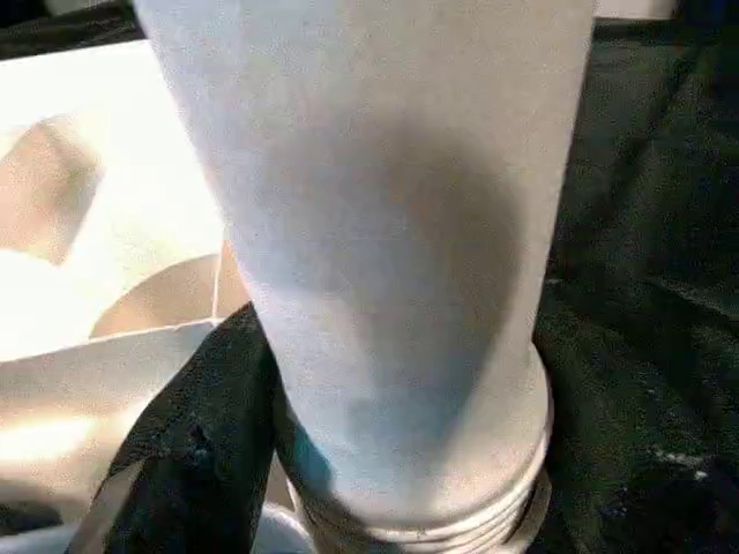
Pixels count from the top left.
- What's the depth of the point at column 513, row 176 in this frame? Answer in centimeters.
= 5
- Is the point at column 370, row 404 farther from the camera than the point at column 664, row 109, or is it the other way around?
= point at column 664, row 109
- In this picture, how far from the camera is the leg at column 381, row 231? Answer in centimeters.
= 5
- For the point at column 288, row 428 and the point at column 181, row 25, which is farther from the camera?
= point at column 288, row 428
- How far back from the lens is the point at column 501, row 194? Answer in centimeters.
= 5
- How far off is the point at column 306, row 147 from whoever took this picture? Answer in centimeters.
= 4
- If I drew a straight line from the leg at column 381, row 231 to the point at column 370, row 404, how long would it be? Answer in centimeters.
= 3
